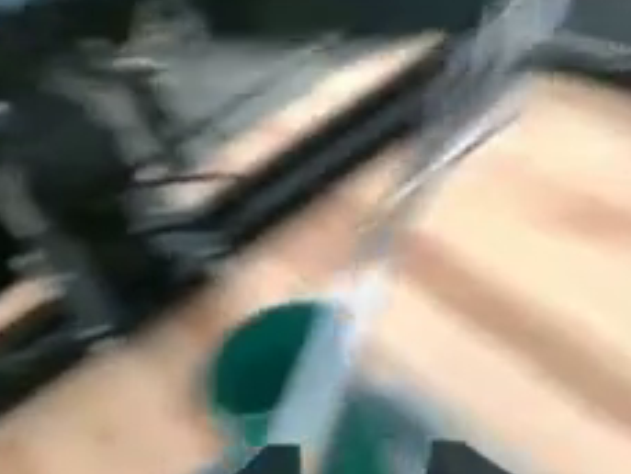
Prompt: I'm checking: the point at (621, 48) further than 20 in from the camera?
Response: Yes.

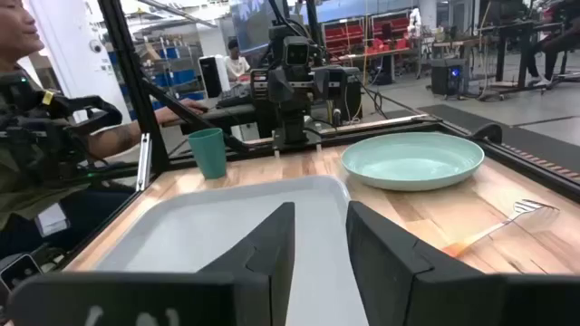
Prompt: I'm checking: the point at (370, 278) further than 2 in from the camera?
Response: Yes.

